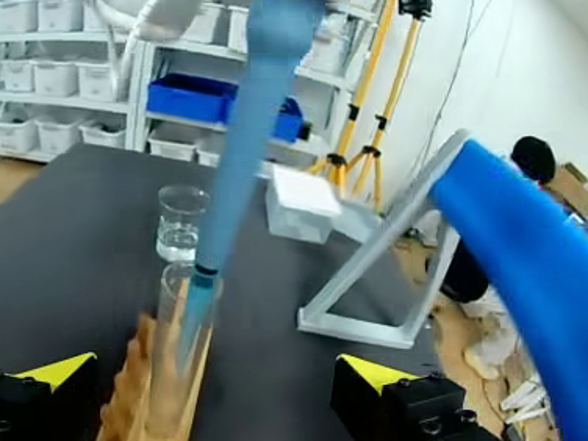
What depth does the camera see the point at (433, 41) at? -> 79.8 inches
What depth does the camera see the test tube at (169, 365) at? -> 4.4 inches
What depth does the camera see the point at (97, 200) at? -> 17.9 inches
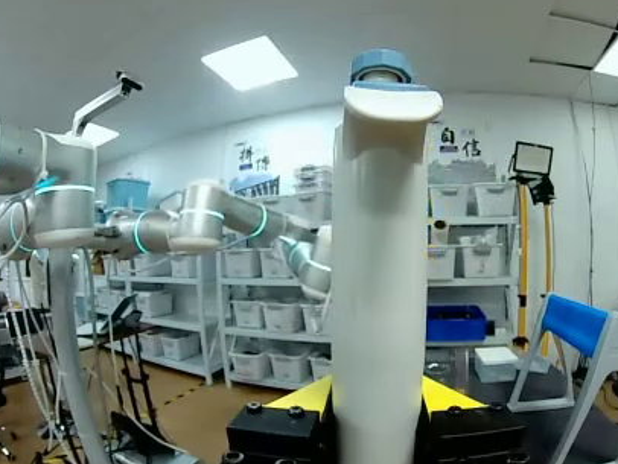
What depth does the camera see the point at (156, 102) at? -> 111.9 inches
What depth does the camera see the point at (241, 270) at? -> 102.1 inches
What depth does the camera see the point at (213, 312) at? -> 120.0 inches
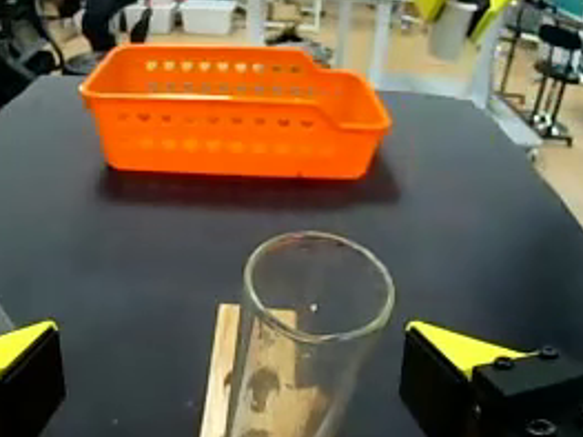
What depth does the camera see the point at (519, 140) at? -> 84.3 inches
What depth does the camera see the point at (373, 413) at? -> 10.6 inches
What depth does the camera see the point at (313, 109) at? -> 16.0 inches
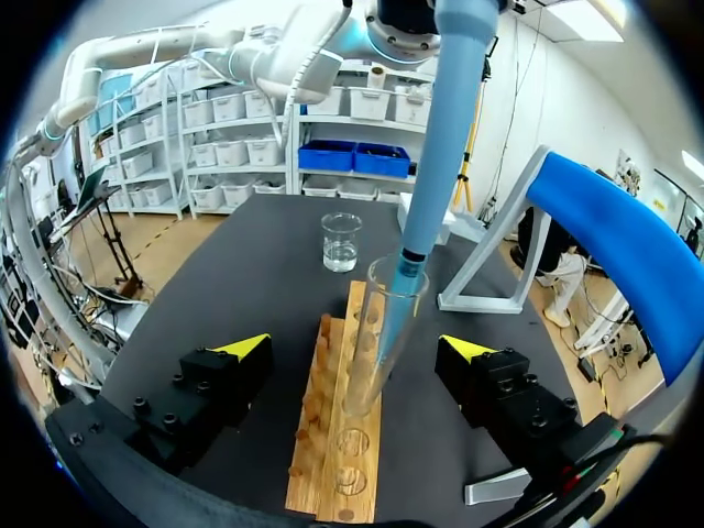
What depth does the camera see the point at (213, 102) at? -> 54.2 inches
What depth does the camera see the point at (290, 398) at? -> 8.3 inches
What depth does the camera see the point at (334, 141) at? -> 79.8 inches
